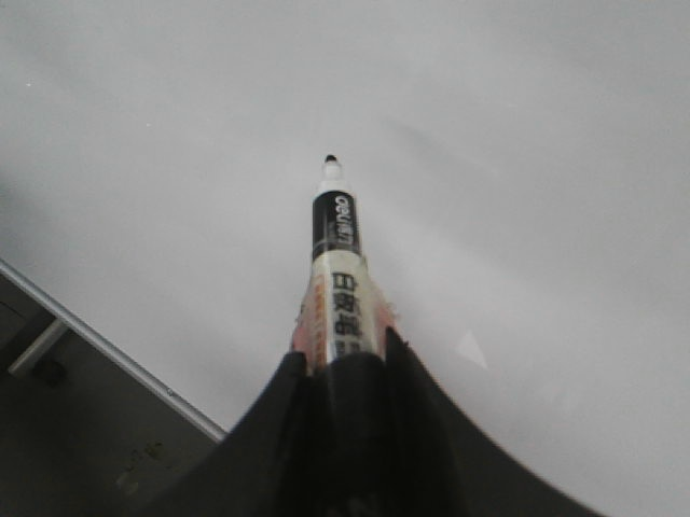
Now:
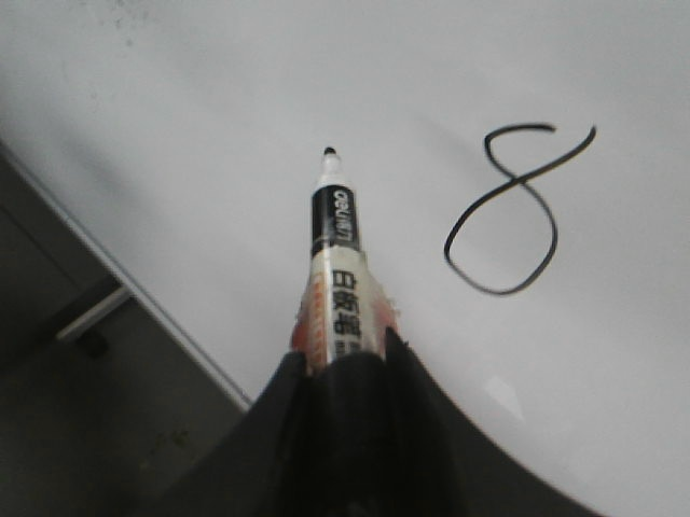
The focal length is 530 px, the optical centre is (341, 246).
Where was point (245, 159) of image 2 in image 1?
[114, 146]
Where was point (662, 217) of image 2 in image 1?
[485, 124]
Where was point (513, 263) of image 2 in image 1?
[374, 199]
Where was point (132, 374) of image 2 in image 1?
[94, 395]
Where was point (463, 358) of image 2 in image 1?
hidden
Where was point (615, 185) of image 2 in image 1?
[439, 102]
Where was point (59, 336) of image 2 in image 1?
[11, 369]
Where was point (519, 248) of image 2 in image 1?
[375, 183]
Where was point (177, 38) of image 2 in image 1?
[22, 32]
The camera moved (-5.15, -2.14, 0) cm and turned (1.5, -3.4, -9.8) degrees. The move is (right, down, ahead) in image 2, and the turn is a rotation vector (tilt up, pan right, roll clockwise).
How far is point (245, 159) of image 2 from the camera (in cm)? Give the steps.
In image 1: (114, 146)
Lens distortion: small
Without the rotation = (114, 146) rotated by (-1.5, 3.4, 9.8) degrees = (170, 129)
Parallax in x = 170 - 245 = -75 px
Pixels from centre = 170 - 341 = -171 px
Depth = (focal length × move right - pixels from centre × move ahead) / parallax = (530 × (-5.15) - (-171) × 0) / (-75) = (-2729.5 - 0) / (-75) = -2729.5 / (-75) = 36.4 cm
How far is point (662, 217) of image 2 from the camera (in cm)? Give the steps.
In image 1: (485, 124)
Lens distortion: small
Without the rotation = (485, 124) rotated by (-1.5, 3.4, 9.8) degrees = (536, 166)
Parallax in x = 536 - 662 = -126 px
Pixels from centre = 536 - 341 = 195 px
Depth = (focal length × move right - pixels from centre × move ahead) / parallax = (530 × (-5.15) - 195 × 0) / (-126) = (-2729.5 - 0) / (-126) = -2729.5 / (-126) = 21.7 cm
